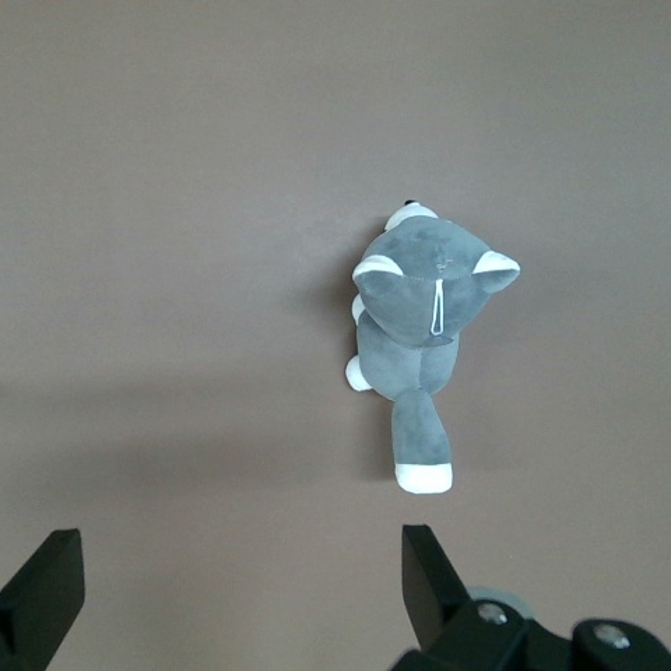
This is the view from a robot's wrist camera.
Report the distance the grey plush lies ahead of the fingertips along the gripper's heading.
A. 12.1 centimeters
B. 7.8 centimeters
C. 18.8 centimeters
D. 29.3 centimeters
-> D. 29.3 centimeters
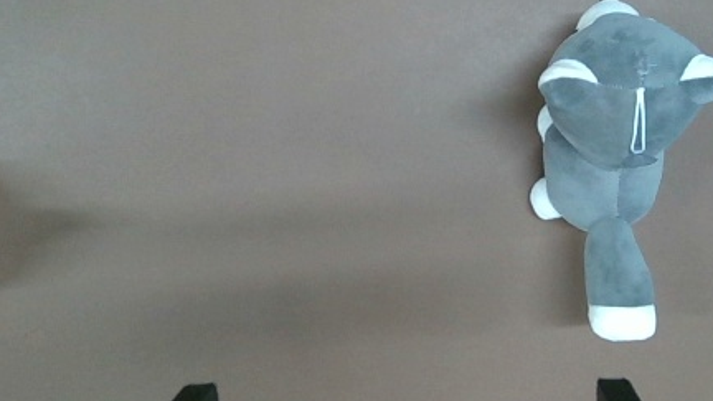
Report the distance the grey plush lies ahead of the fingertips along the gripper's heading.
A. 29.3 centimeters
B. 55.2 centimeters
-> A. 29.3 centimeters
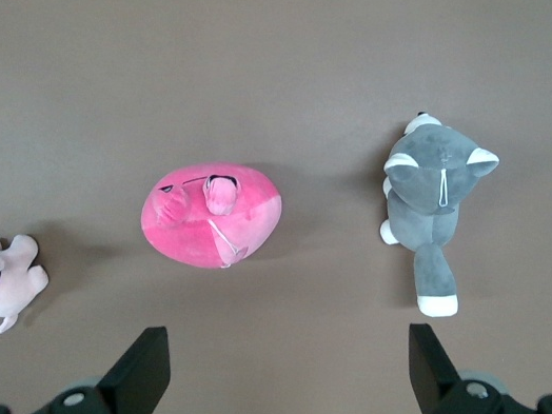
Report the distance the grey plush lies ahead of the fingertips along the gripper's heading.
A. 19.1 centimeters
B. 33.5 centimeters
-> B. 33.5 centimeters
